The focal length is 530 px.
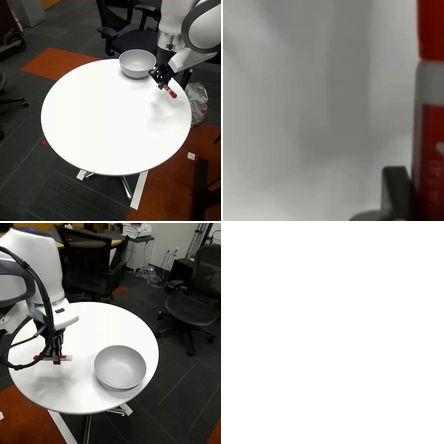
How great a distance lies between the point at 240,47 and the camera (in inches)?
8.55

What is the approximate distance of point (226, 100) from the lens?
8.82 inches

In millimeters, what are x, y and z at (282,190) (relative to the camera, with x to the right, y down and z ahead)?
(-23, 36, 237)

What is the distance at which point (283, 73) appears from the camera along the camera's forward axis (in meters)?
0.220

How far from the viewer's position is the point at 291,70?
0.722 ft

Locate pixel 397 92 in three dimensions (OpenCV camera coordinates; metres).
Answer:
(0.027, -0.008, 0.222)

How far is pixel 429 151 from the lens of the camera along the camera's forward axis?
146mm

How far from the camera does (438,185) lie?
0.484 ft

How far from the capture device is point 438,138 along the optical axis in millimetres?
144

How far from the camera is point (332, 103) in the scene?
8.82 inches

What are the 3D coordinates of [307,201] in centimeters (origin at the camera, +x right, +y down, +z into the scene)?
(-1.2, 4.2, 23.8)

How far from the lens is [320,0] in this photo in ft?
0.695
